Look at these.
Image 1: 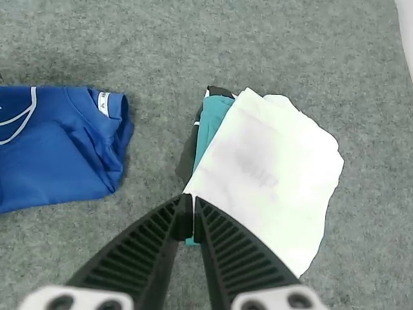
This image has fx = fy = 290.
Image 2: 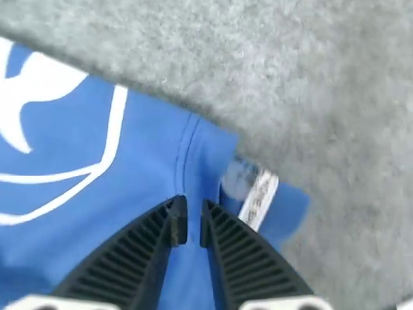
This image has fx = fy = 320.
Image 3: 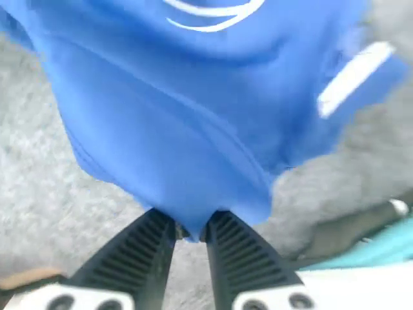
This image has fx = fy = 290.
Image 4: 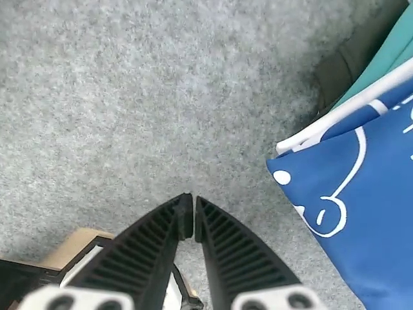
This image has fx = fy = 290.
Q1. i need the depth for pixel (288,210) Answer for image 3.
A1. Around 9.1 in

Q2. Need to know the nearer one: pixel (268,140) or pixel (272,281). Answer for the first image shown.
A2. Pixel (272,281)

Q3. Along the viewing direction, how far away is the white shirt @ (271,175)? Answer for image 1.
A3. Around 12.1 in

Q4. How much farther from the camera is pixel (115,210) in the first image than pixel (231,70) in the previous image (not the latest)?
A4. 5.7 in

